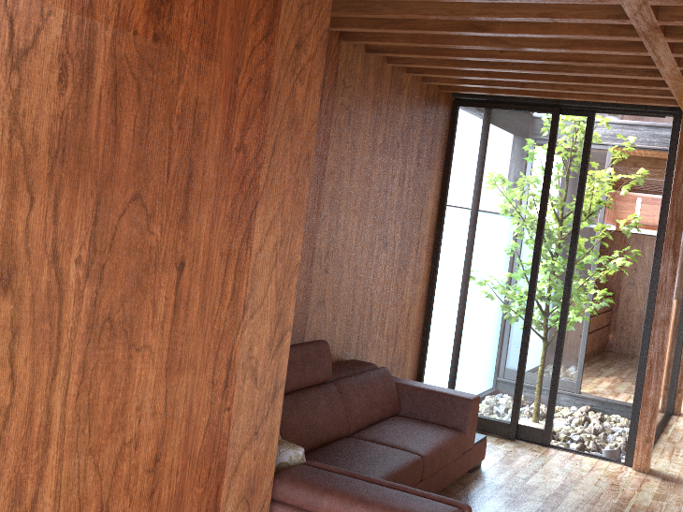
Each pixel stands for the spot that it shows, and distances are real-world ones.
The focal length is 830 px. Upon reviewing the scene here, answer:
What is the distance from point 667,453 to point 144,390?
4711mm

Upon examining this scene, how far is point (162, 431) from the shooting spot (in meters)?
2.12

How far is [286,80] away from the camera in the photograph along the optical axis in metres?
2.39

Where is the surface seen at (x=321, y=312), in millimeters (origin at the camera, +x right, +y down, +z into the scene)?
(-107, 305, 4539)

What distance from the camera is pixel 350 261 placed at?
4758mm

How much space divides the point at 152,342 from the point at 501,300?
3929 mm

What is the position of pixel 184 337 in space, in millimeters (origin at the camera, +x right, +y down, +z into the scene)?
(-396, 206, 2145)

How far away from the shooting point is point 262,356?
248cm

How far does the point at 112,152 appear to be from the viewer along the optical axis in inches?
72.1

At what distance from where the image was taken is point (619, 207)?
10.5 meters

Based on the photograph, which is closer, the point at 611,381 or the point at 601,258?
the point at 601,258

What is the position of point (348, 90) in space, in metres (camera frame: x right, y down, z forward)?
(0.04, -0.89, 4.45)

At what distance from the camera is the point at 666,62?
373cm

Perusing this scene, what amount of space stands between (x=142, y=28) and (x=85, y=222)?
446mm

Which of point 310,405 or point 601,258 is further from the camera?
point 601,258

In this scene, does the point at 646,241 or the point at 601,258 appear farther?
the point at 646,241

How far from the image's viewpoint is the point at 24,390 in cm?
172

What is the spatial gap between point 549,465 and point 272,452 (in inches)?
118

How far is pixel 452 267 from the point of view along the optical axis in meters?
5.81

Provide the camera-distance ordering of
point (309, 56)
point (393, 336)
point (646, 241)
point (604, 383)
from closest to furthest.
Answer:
point (309, 56)
point (393, 336)
point (604, 383)
point (646, 241)

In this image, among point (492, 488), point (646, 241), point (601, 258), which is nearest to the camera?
point (492, 488)

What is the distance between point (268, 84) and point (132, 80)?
53cm

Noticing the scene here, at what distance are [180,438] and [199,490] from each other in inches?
7.9
